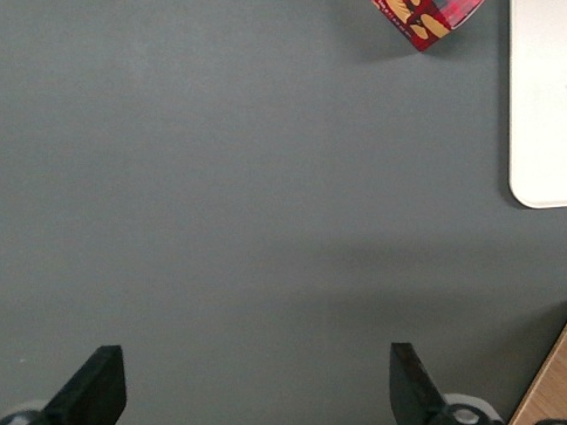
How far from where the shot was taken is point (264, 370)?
571 millimetres

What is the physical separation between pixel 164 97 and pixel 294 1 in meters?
0.181

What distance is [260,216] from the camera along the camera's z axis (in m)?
0.538

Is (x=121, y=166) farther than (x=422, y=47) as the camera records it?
Yes

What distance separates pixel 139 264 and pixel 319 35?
339mm

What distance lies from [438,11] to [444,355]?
398 millimetres

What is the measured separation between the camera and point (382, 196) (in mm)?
532

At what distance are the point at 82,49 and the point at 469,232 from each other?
0.494 meters

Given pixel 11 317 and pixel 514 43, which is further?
pixel 11 317

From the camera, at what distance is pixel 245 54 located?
1.663 ft

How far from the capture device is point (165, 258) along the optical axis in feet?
1.798

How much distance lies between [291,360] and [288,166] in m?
0.240

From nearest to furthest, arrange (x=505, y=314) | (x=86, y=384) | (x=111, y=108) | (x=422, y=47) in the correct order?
(x=86, y=384) → (x=422, y=47) → (x=111, y=108) → (x=505, y=314)

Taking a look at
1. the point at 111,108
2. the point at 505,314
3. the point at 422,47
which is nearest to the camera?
the point at 422,47

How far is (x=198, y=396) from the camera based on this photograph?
0.579 m

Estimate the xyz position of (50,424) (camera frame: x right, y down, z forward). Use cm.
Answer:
(-5.5, 5.0, 10.7)

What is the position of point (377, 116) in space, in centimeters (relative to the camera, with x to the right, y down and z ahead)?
(10.8, -11.0, 51.7)

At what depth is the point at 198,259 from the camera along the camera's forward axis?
0.548 meters

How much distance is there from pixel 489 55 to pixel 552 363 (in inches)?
14.66

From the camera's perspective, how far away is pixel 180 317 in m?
0.561

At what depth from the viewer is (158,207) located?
53.8 cm

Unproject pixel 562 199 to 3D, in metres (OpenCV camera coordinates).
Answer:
(0.327, -0.015, 0.526)
